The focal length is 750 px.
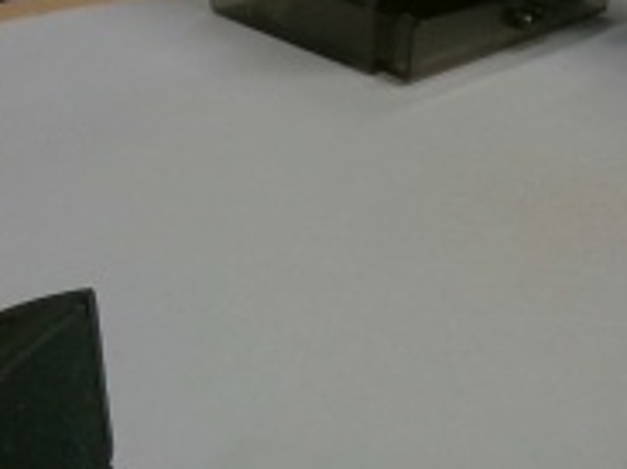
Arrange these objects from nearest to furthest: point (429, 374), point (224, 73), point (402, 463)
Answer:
point (402, 463), point (429, 374), point (224, 73)

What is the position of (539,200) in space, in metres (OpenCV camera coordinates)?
(0.092, -0.014, 0.296)

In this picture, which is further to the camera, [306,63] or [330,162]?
[306,63]

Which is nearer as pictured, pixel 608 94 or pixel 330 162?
pixel 330 162

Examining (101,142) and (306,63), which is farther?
(306,63)

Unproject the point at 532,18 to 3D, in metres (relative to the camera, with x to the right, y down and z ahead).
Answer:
(0.141, -0.138, 0.472)

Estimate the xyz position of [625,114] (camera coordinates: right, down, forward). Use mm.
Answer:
(162, -63, 375)

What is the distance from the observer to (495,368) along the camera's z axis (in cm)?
21.0

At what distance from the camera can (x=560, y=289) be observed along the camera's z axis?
0.24 m

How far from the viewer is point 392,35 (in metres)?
0.40

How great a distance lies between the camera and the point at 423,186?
11.88 inches

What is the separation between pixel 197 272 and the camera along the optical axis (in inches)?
9.74

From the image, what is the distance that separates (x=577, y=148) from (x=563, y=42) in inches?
6.16

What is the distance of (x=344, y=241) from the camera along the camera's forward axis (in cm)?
26.5

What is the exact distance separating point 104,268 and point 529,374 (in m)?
0.14

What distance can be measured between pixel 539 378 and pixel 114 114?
228mm

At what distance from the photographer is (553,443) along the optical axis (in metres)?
0.19

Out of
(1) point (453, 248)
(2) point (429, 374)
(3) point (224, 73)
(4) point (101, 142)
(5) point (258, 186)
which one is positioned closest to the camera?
(2) point (429, 374)

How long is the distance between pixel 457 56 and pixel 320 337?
0.837 ft

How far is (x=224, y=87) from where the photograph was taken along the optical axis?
1.246ft

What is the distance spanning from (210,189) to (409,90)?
0.14 meters

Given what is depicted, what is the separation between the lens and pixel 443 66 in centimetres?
41.7

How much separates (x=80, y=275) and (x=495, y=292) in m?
0.13
